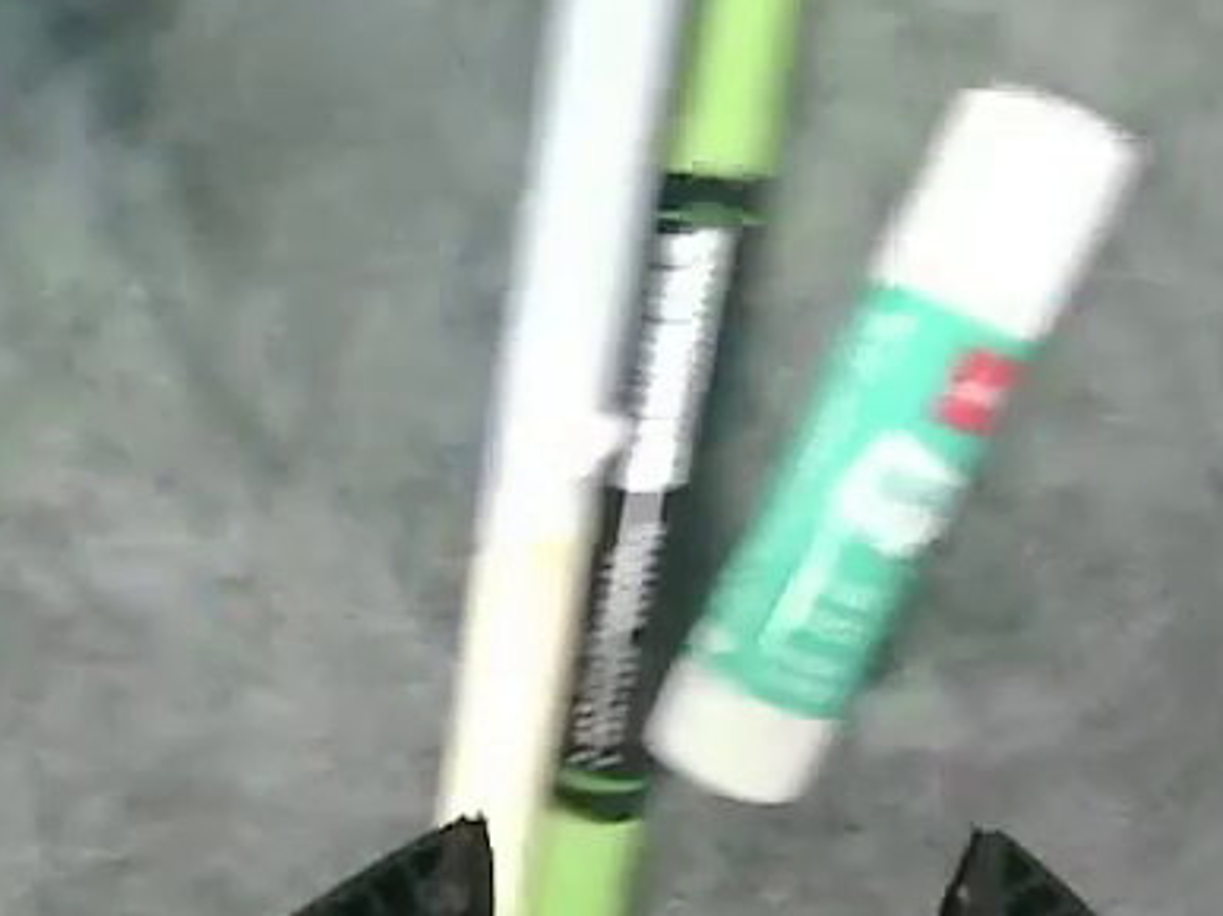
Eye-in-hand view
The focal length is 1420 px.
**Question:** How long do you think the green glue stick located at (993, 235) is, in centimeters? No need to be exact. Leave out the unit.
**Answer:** 9

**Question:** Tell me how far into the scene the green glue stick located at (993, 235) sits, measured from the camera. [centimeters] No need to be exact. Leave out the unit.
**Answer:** 16

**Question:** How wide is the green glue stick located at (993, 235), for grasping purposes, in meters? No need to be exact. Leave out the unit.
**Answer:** 0.02

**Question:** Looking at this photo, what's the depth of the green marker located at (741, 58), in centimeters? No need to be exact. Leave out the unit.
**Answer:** 16

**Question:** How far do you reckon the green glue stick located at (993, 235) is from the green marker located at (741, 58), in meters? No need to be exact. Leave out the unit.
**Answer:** 0.03

